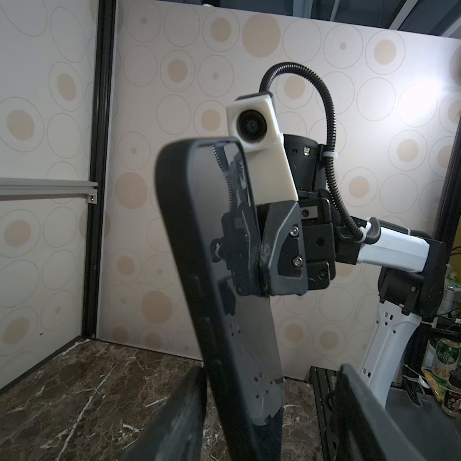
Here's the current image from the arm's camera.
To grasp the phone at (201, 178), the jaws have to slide left.
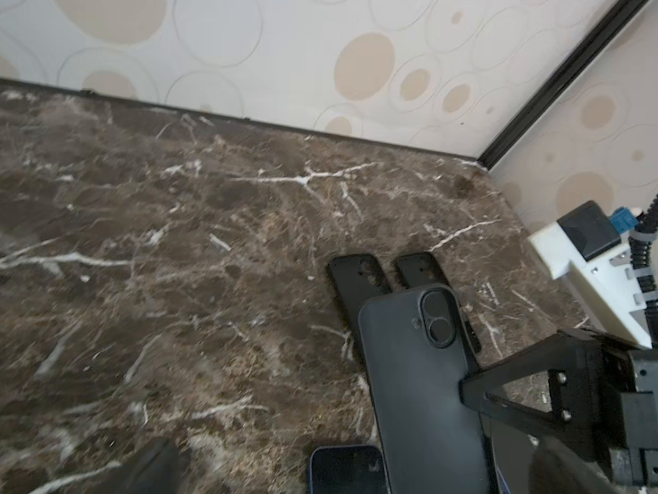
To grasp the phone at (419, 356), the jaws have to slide right.
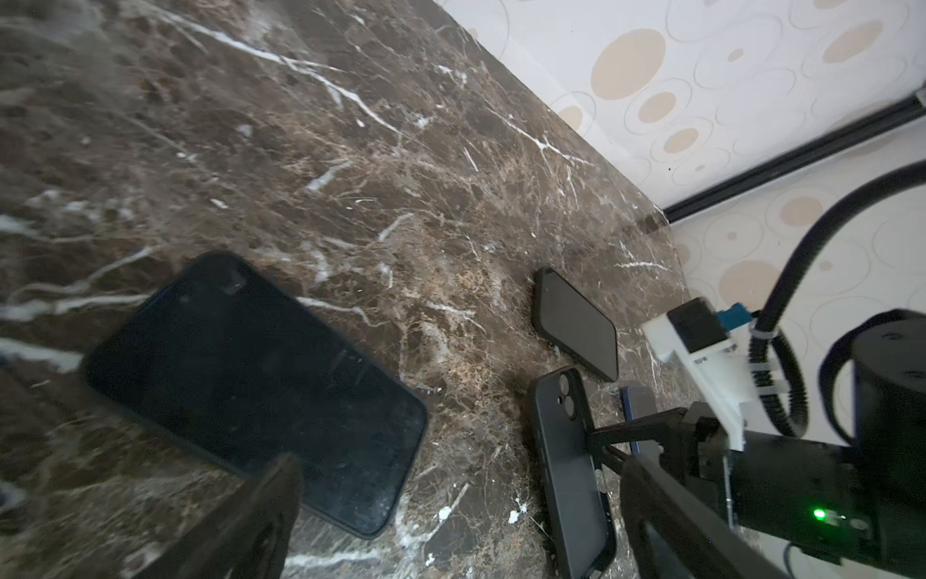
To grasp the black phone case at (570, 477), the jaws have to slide right.
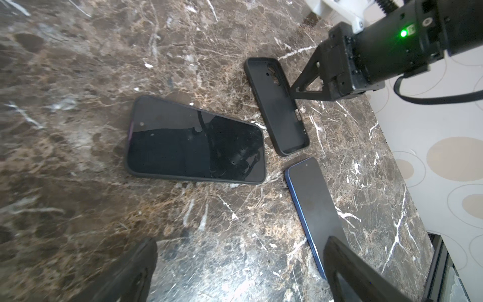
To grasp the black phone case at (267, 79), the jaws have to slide right.
